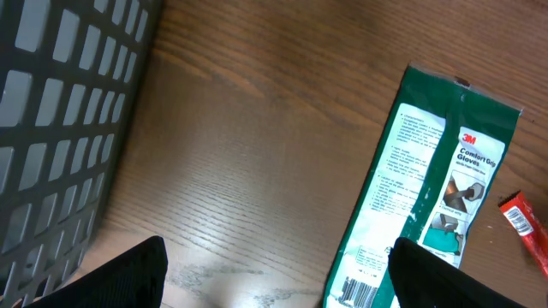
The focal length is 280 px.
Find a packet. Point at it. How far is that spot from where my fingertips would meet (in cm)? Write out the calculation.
Where the fingertips would meet: at (273, 252), depth ≈ 9.5 cm
Packet: at (442, 148), depth ≈ 29.0 cm
Ahead = object depth − fingertip depth = 29.0 − 9.5 = 19.5 cm
Right of the fingertips ≈ 17.5 cm
Down from the fingertips ≈ -4.0 cm
Distance = √(ahead² + right² + down²) = √(19.5² + 17.5² + (-4.0)²) = 26.5 cm
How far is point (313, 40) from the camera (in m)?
0.288
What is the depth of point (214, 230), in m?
0.303
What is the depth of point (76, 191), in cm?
20.7
